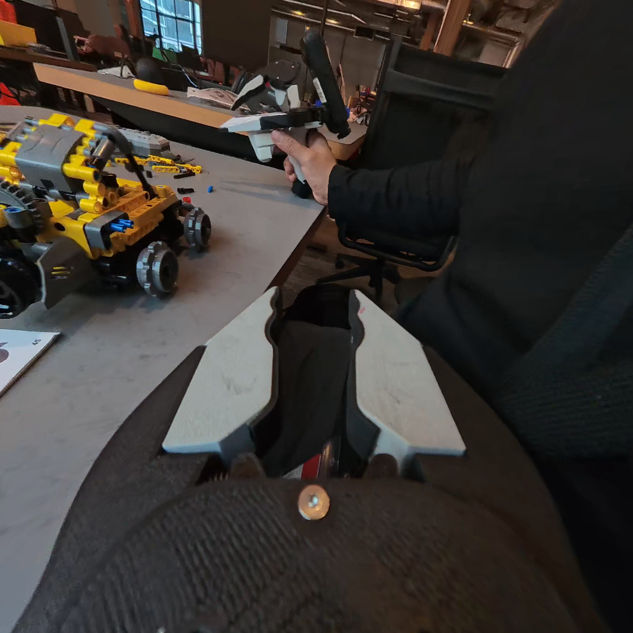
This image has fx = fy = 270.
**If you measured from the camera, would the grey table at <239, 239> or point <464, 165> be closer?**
The grey table at <239, 239>.

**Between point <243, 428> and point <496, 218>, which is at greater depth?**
Point <496, 218>.

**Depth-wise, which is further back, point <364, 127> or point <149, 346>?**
Point <364, 127>.

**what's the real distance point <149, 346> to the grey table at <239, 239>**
About 17.4 centimeters.

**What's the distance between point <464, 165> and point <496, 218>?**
About 25.5 centimeters.

